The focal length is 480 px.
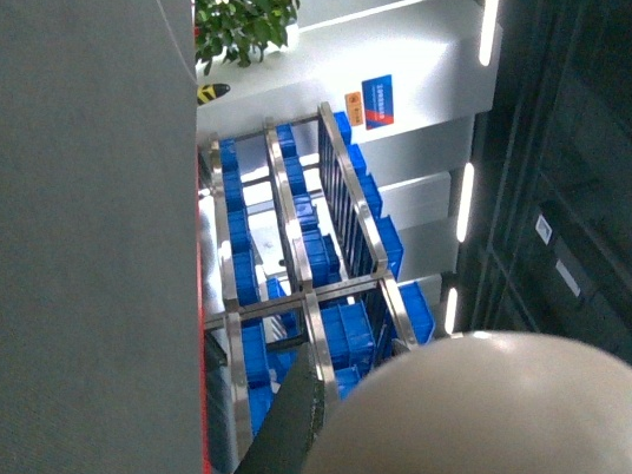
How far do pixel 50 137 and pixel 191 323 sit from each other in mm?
371

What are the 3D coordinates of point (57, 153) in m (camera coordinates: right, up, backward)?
(-0.247, 0.080, -0.447)

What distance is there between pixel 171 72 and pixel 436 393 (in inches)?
42.87

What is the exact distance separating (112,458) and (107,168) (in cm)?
32.9

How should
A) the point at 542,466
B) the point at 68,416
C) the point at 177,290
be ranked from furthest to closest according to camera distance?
1. the point at 177,290
2. the point at 68,416
3. the point at 542,466

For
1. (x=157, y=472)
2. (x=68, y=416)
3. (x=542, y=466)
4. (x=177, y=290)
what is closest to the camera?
(x=542, y=466)

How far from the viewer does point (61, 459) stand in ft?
1.09

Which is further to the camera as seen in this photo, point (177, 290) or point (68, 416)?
point (177, 290)

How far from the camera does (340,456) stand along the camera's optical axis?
0.08 metres

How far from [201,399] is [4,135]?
445 millimetres

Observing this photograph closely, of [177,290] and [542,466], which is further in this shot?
[177,290]

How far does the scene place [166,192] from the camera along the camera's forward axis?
30.73 inches

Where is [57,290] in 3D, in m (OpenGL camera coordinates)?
(-0.215, -0.045, -0.385)

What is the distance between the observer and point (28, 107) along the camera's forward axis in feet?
1.37

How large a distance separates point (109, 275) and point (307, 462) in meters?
0.46

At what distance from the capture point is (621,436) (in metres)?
0.07

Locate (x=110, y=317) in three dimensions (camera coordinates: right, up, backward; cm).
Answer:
(-20.7, -8.1, -46.8)

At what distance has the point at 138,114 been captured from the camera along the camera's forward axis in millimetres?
734

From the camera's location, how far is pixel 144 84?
80.6 centimetres

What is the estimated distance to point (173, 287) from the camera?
2.269 ft

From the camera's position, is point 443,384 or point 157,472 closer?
point 443,384

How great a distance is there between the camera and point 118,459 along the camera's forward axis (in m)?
0.41

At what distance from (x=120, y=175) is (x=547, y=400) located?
605 millimetres
